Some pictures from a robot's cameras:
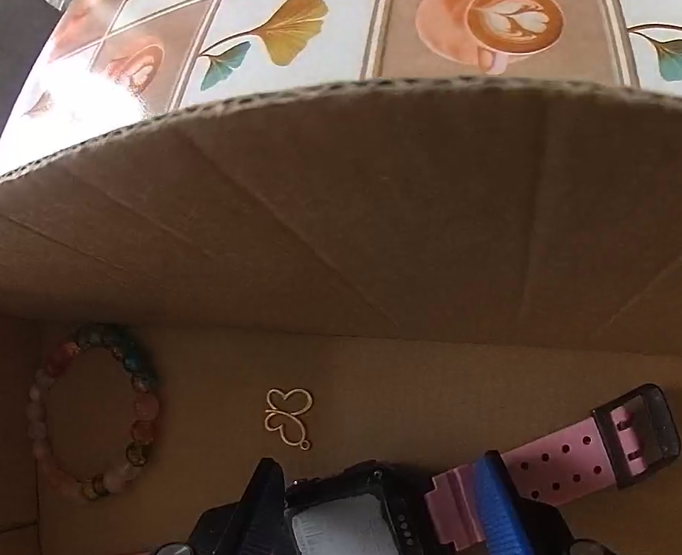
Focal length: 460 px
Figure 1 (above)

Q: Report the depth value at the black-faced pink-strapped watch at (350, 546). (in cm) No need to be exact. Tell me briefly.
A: Estimated at 10 centimetres.
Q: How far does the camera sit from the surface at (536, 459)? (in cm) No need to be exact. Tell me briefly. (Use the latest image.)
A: About 10 centimetres from the camera.
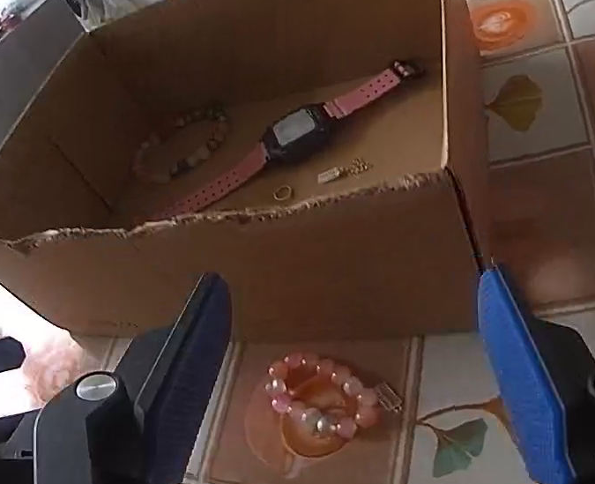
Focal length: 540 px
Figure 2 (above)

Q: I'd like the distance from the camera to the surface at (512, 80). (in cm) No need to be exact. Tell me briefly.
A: It's about 32 centimetres away.
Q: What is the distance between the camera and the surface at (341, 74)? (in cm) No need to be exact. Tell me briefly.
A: The camera is 39 centimetres from the surface at (341, 74).
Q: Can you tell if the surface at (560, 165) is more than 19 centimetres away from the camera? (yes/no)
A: Yes.
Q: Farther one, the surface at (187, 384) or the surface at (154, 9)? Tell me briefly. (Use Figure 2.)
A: My answer is the surface at (154, 9).
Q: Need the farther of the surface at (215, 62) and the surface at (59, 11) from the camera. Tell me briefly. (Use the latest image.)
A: The surface at (59, 11), by depth.
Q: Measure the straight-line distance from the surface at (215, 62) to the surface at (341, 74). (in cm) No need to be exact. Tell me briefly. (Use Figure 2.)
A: My estimate is 10 centimetres.
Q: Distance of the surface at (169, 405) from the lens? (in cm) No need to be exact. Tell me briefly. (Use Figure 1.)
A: Estimated at 16 centimetres.
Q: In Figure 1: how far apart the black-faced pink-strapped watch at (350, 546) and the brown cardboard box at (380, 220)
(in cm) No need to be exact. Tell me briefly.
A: It's about 9 centimetres.
